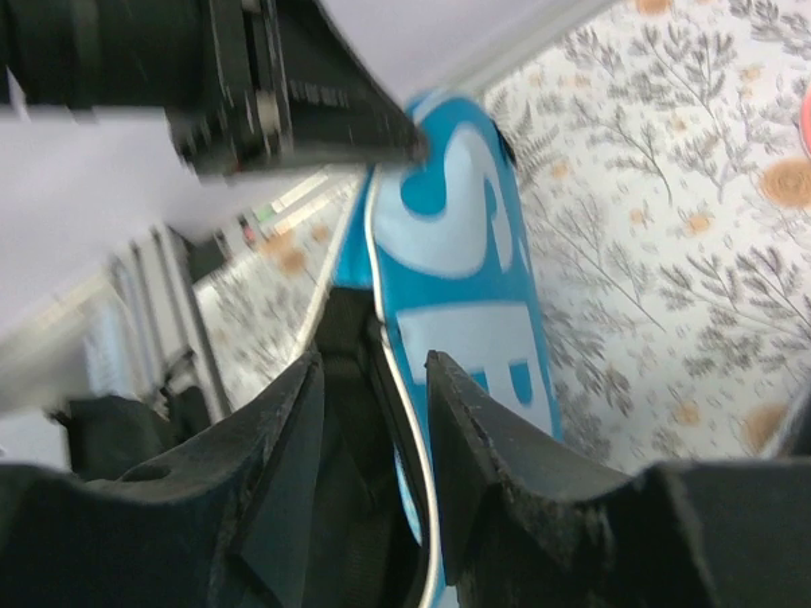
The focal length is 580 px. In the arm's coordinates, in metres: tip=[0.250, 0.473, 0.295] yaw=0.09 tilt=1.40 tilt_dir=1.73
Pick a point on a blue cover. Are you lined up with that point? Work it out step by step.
Blue cover: pixel (440, 261)
Spot straight below the gripper: (553, 516)
Error right in the image ≈ -0.003 m
Error up in the image ≈ 0.075 m
Image right, in the arm's axes = (cos(yaw), sin(yaw)) = (cos(0.09), sin(0.09)) = (0.996, 0.090)
Image up, in the arm's axes = (-sin(yaw), cos(yaw)) = (-0.090, 0.996)
Move = error right × image right + error up × image up = -0.003 × (0.996, 0.090) + 0.075 × (-0.090, 0.996) = (-0.010, 0.074) m
New position = tip + move = (0.250, 0.473) + (-0.010, 0.074) = (0.240, 0.547) m
Distance to move = √((-0.010)² + 0.074²) = 0.075 m
Lined up (within 0.02 m)? 0.075 ≥ 0.02, so no
